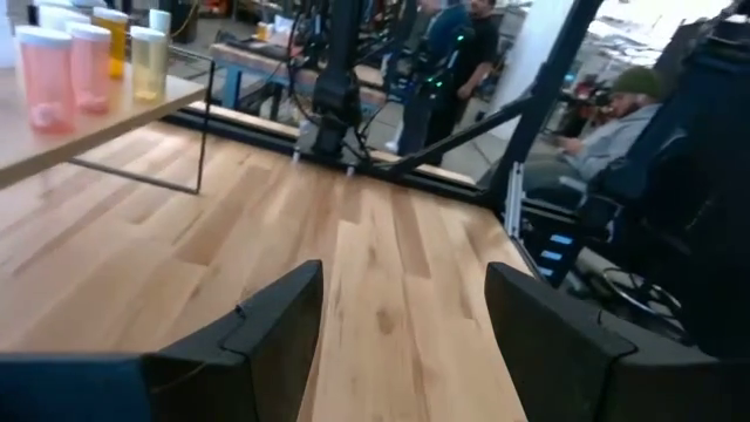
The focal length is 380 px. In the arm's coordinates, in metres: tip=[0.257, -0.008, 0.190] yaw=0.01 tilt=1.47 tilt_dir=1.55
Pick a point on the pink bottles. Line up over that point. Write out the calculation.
Pink bottles: at (63, 70)
Where the gripper would land: below the image
Offset right in the image ≈ -0.217 m
Offset up in the image ≈ 0.167 m
Image right, in the arm's axes = (cos(yaw), sin(yaw)) = (cos(0.01), sin(0.01)) = (1.000, 0.010)
Image up, in the arm's axes = (-sin(yaw), cos(yaw)) = (-0.010, 1.000)
Move = offset right × image right + offset up × image up = -0.217 × (1.000, 0.010) + 0.167 × (-0.010, 1.000) = (-0.219, 0.165) m
New position = tip + move = (0.257, -0.008) + (-0.219, 0.165) = (0.038, 0.157) m
Length of the move = √((-0.219)² + 0.165²) = 0.274 m
Lined up before the move (within 0.02 m)? 0.274 ≥ 0.02, so no
